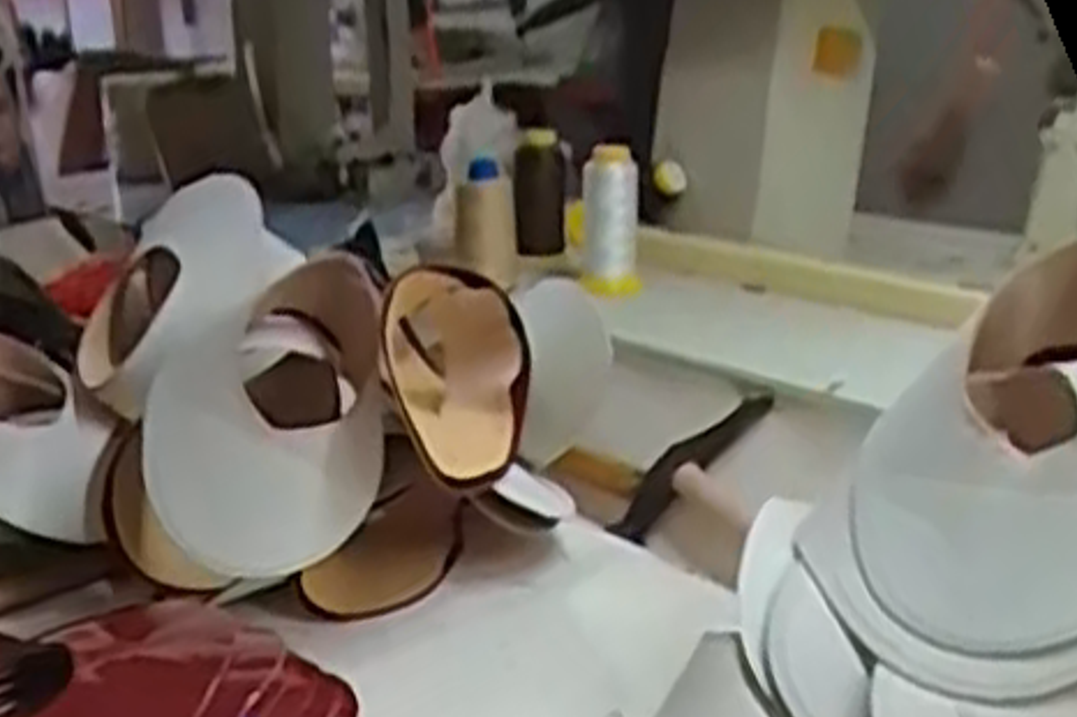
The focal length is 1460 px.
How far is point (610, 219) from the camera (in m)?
1.270
